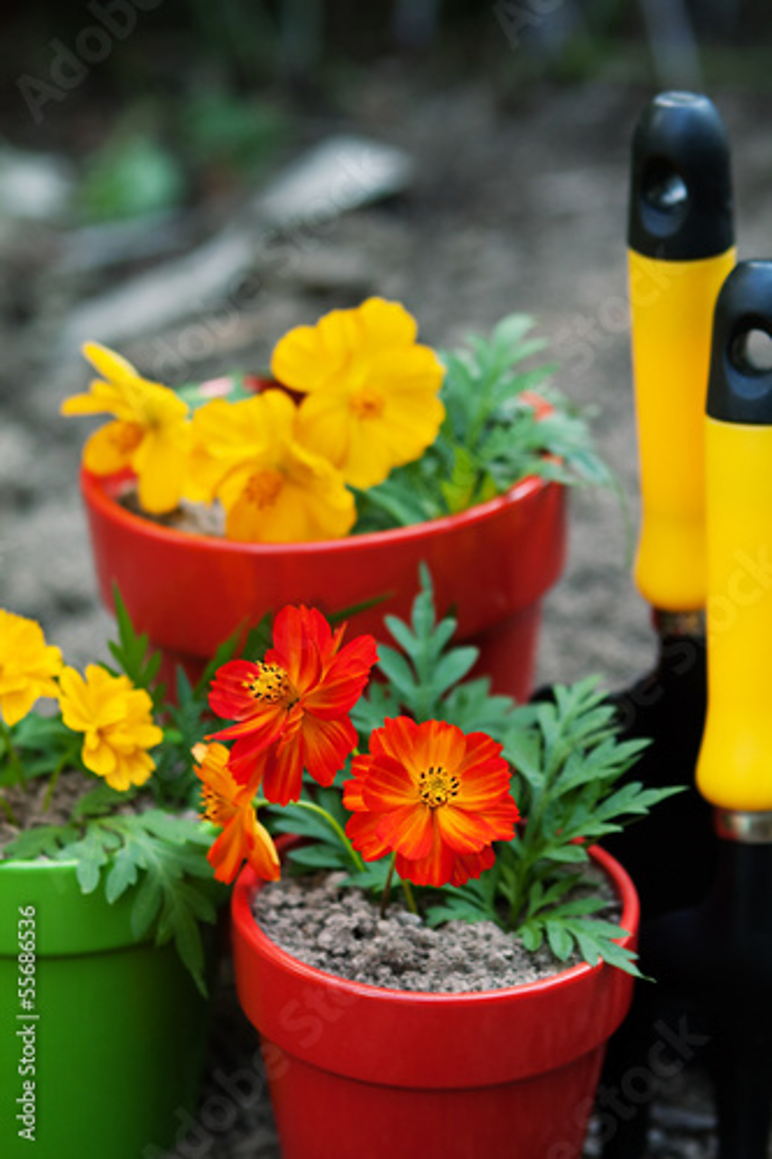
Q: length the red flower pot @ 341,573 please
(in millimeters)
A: 142
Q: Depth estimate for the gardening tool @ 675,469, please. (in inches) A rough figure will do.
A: 29
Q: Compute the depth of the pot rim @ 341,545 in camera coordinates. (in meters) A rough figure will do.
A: 0.75
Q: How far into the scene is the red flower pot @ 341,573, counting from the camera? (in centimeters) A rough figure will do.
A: 75
